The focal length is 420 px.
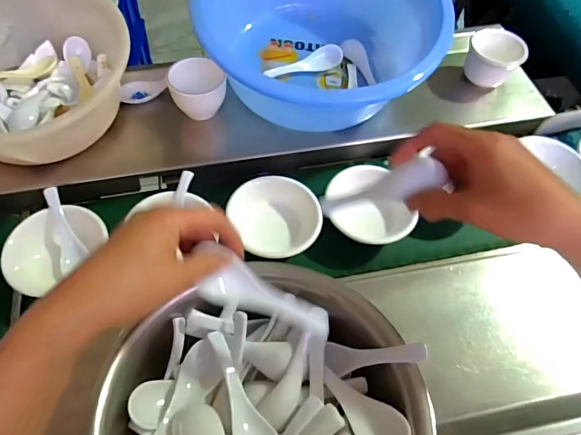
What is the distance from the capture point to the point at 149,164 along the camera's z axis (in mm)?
625

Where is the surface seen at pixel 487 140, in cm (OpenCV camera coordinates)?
(13.3, -5.2, 29.6)

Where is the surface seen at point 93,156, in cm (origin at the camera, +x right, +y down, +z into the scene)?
(-26.9, -8.3, 56.2)

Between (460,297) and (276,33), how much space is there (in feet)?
1.51

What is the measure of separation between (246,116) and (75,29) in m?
0.26

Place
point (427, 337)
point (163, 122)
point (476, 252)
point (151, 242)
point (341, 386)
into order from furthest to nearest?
point (163, 122), point (476, 252), point (427, 337), point (341, 386), point (151, 242)

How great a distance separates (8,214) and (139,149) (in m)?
0.19

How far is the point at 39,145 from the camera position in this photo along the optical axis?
0.48m

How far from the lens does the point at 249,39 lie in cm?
62.3

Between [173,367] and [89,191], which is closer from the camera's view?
[173,367]

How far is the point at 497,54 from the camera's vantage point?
0.63 metres

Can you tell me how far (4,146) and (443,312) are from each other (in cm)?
52.7

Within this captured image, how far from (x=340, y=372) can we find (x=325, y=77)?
44.0cm

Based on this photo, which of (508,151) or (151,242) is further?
(508,151)

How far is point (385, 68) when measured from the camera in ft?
2.13

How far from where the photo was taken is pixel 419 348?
0.33 m

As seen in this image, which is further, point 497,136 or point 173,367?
point 173,367

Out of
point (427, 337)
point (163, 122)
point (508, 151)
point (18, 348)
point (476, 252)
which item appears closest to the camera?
point (18, 348)

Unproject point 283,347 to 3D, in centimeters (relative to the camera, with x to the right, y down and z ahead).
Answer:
(-0.7, 11.4, 36.2)

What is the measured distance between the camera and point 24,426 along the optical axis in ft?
0.74

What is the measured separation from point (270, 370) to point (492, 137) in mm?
251

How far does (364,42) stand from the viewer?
0.67m

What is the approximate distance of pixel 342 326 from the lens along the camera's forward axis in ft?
1.23
